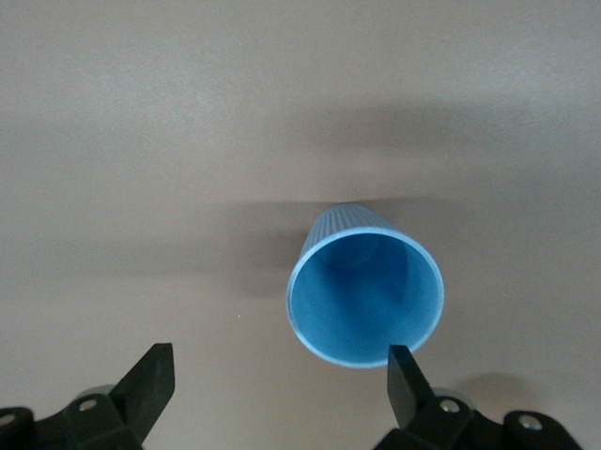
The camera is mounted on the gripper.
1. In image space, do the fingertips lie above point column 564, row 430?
Yes.
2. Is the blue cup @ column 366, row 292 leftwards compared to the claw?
no
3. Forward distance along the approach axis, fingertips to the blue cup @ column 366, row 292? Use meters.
Roughly 0.099 m.
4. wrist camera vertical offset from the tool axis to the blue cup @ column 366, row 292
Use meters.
A correction of 0.007 m up.
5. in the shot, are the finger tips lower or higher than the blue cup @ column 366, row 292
The finger tips are lower in the shot.
